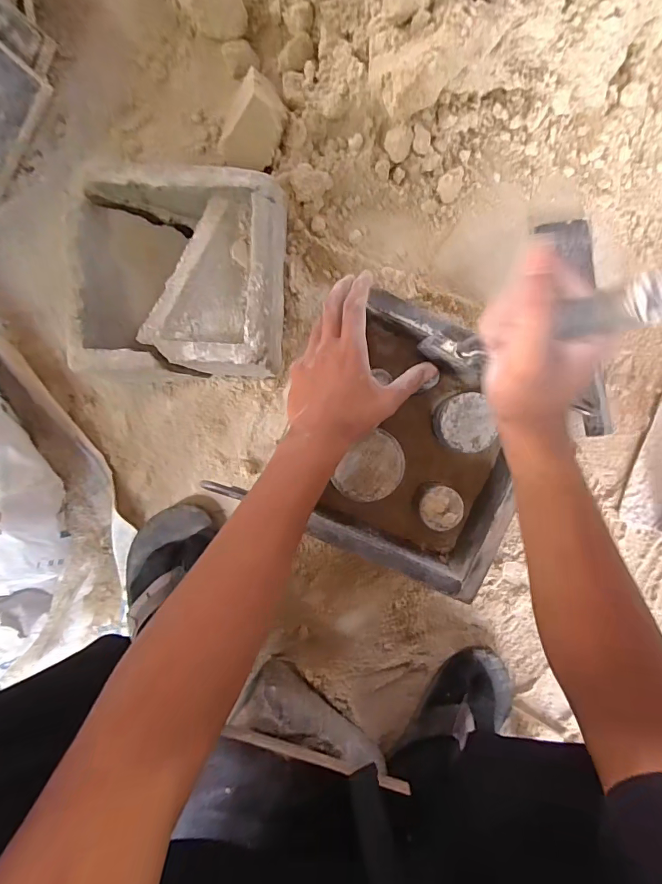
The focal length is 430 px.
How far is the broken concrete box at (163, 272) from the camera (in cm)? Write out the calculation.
Opposite edges: (71, 272), (284, 272)
Actual span ≈ 23.5 cm
Span in the image = 284 - 71 = 213 px
Depth = focal length * actual span / span in the image = 430 * 23.5 / 213 = 47.4 cm
